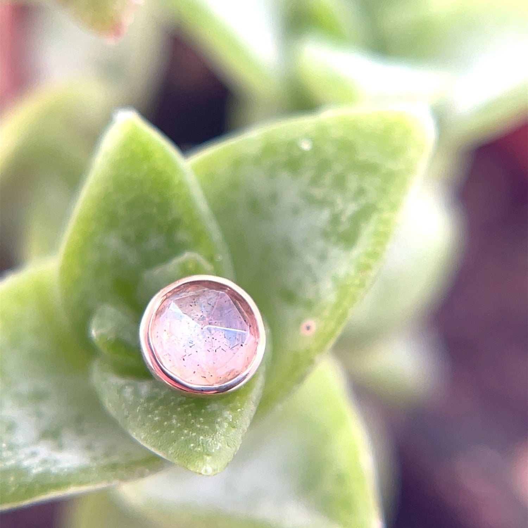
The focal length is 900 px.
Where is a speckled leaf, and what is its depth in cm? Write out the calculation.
Location: (312, 218)
Edges: (265, 406), (350, 110)
Apparent size = sqrt((350 - 265)^2 + (406 - 110)^2) = 308 px
Real size: about 1.3 cm
Distance from the camera = focal length * real size / apparent size = 900 * 1.3 / 308 = 3.8 cm
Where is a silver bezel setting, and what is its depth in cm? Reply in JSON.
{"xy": [170, 375], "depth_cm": 3.3}
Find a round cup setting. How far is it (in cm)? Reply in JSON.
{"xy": [202, 335], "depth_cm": 3.3}
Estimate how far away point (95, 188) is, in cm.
3.9
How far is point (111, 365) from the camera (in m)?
0.040
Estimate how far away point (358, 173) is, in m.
0.039
